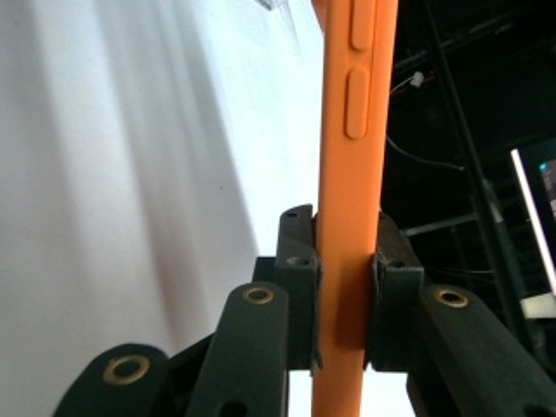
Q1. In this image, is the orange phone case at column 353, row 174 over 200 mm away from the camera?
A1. No.

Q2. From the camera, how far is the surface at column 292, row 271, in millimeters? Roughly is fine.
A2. 75 mm.

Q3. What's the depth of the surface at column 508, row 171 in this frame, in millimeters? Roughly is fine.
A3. 1314 mm.

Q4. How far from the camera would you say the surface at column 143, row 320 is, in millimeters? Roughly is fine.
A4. 146 mm.

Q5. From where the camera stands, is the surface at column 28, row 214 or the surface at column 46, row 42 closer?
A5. The surface at column 28, row 214.

